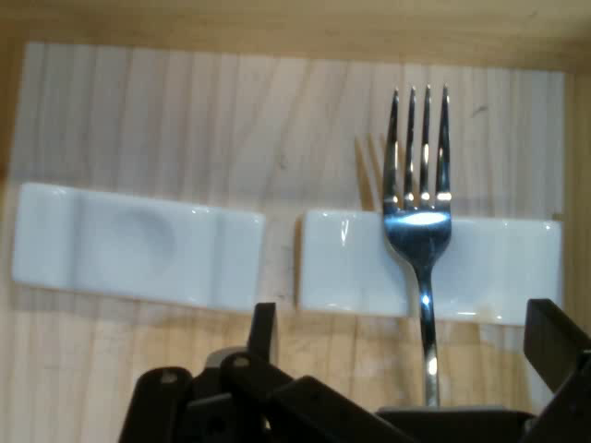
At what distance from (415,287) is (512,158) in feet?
0.250

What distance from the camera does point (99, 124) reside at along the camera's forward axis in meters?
0.258

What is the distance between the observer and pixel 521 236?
22.5cm

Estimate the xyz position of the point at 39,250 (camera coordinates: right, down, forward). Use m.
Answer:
(-0.106, 0.012, 0.234)

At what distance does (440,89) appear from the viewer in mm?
255

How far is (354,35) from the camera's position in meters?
0.237

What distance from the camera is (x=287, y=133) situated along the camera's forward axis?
0.836ft

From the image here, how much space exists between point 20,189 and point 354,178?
141mm

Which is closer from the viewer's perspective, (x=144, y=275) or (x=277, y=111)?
(x=144, y=275)

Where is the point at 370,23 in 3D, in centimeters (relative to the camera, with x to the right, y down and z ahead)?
(3.0, -8.0, 22.7)

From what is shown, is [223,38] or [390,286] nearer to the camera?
[390,286]

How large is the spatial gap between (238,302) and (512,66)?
16.0cm

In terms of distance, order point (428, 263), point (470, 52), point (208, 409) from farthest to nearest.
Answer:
1. point (470, 52)
2. point (428, 263)
3. point (208, 409)

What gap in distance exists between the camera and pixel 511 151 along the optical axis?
0.250m

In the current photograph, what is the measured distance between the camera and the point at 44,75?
262 millimetres

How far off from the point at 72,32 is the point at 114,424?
174mm

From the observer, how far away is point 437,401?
0.228 m

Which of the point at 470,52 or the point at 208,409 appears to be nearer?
the point at 208,409

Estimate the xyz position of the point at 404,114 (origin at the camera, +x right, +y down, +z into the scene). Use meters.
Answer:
(0.048, -0.048, 0.250)

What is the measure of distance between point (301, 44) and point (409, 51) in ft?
0.156

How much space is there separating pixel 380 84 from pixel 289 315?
0.369 ft

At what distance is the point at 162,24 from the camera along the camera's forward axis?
24.0 centimetres

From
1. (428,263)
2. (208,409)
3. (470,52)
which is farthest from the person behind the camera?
(470,52)
